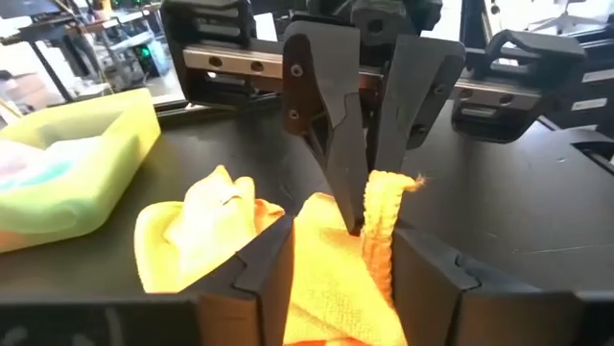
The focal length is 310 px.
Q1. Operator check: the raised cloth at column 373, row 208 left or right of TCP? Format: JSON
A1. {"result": "right"}

